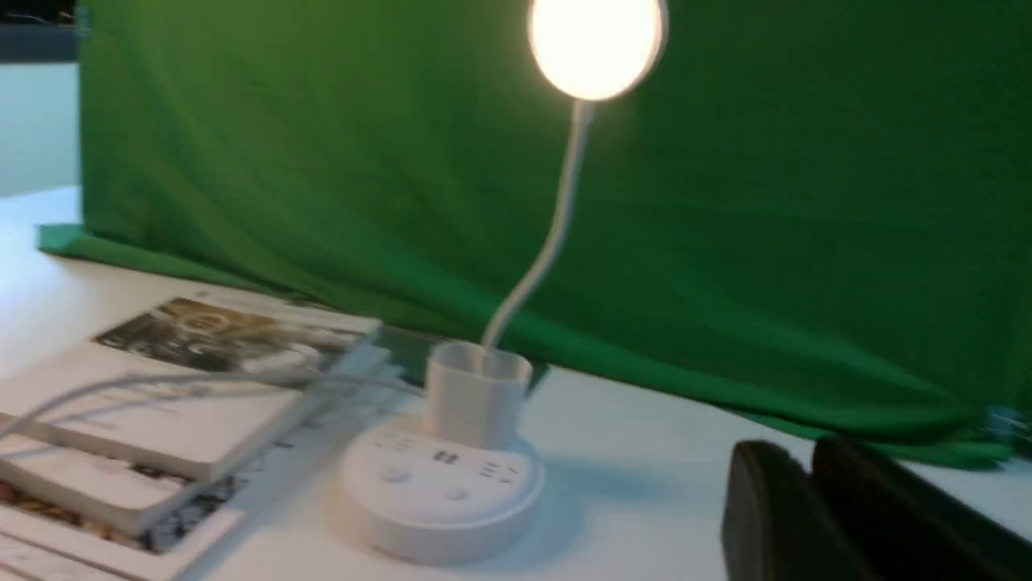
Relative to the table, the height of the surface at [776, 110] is 10.2 inches.
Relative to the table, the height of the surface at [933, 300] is 5.2 inches.
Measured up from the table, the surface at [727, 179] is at 7.9 inches.
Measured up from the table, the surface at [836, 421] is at 0.6 inches.
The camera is 12.1 inches above the table.
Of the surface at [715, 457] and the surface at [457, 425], the surface at [457, 425] is higher.
